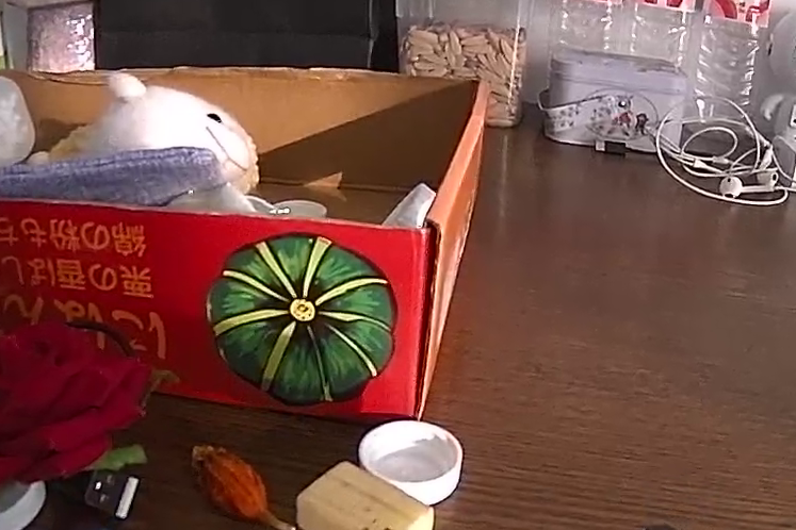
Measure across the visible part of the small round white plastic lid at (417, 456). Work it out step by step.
True size ≈ 3.1 cm
Edge pixels: (371, 430), (459, 481)
Size in the image = √((459 - 371)² + (481 - 430)²) = 102 px
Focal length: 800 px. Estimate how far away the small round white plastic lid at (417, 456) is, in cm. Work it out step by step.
Depth = focal length × true size / size in the image = 800 × 3.1 / 102 = 24.3 cm
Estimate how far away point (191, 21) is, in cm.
62.4
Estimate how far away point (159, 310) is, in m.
0.248
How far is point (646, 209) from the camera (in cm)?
45.1
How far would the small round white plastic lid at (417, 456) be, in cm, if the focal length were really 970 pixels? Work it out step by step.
Depth = focal length × true size / size in the image = 970 × 3.1 / 102 = 29.5 cm
